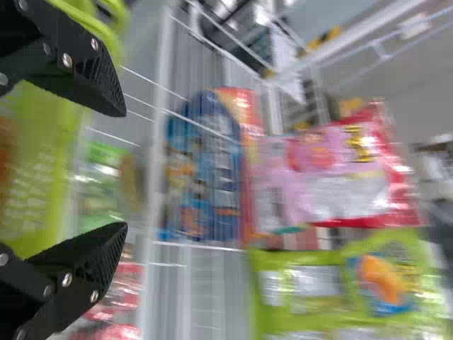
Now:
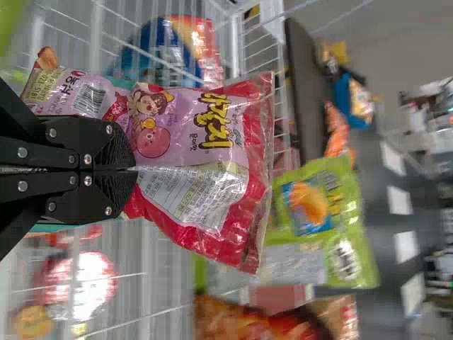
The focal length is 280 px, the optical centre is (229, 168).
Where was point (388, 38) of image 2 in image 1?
[401, 93]
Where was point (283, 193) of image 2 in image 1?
[352, 267]
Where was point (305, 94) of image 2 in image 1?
hidden
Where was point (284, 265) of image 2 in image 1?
out of view
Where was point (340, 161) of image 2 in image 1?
[408, 231]
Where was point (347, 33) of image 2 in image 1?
[360, 90]
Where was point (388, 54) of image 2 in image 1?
[403, 108]
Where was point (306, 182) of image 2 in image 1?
[376, 255]
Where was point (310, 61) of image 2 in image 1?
[329, 118]
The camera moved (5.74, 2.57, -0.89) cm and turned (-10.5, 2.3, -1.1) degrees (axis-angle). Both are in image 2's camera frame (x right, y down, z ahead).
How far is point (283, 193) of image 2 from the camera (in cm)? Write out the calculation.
Match in image 1: (352, 267)
Lens distortion: small
Without the rotation = (352, 267) rotated by (10.5, -2.3, 1.1) degrees = (332, 213)
Parallax in x = 332 - 283 = 49 px
Pixels from centre = 332 - 229 = 103 px
Depth = (focal length * move right - pixels from centre * move ahead) / parallax = (280 * 5.74 - 103 * (-0.89)) / 49 = (1607.2 - (-91.67)) / 49 = 1698.87 / 49 = 34.7 cm
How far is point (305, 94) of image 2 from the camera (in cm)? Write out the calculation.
Match in image 1: hidden, so can't triangulate
Depth ≈ 123.9 cm
